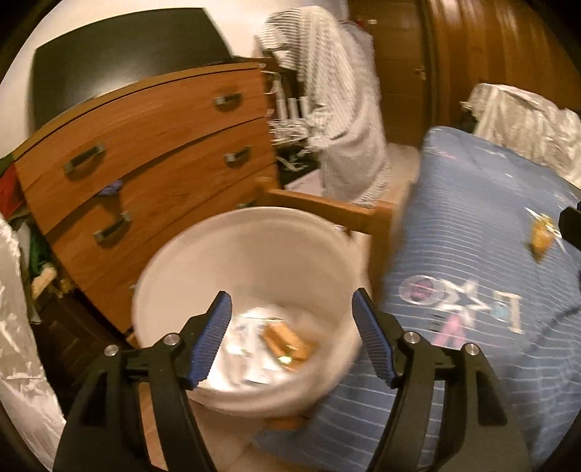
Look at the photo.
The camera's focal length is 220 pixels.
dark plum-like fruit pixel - no dark plum-like fruit in view
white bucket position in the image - (254, 247)
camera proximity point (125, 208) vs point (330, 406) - point (330, 406)
